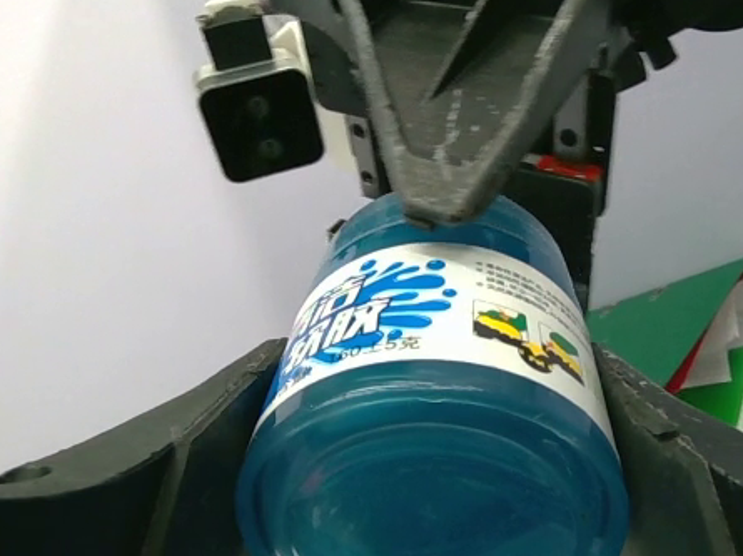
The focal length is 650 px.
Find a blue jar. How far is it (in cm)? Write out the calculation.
Location: (433, 493)
Edge pixels: (265, 413), (607, 423)
Size in the image = √((607 - 265)² + (423 - 413)²) = 342 px
True size ≈ 5.2 cm
Distance = focal length · true size / size in the image = 650 · 5.2 / 342 = 9.9 cm
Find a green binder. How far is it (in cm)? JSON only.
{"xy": [700, 334], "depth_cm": 61.2}
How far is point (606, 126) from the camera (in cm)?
19.2
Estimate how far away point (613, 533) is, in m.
0.101
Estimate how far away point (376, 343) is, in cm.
9.7
